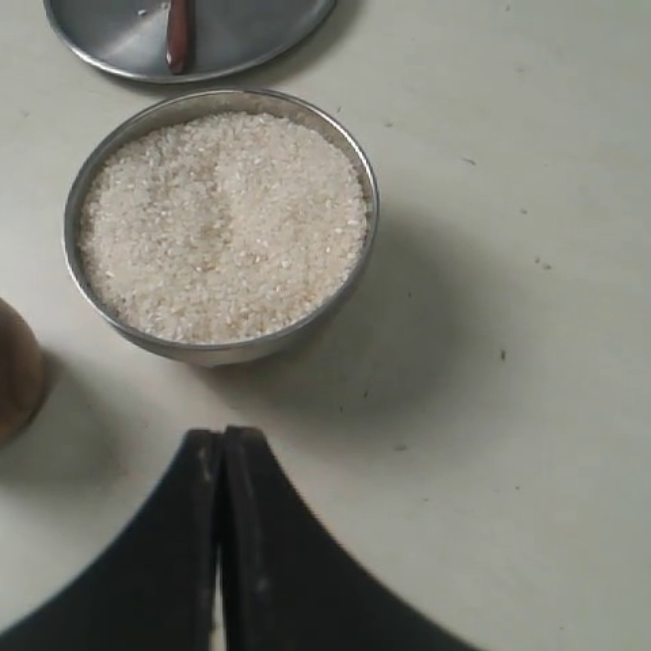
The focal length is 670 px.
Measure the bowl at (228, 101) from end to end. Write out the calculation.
Actual size ≈ 13.5 cm
Edge pixels: (64, 227), (376, 227)
Apparent size = 376 − 64 = 312 px
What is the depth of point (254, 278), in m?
0.281
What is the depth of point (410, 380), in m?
0.310
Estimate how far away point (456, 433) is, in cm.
29.6
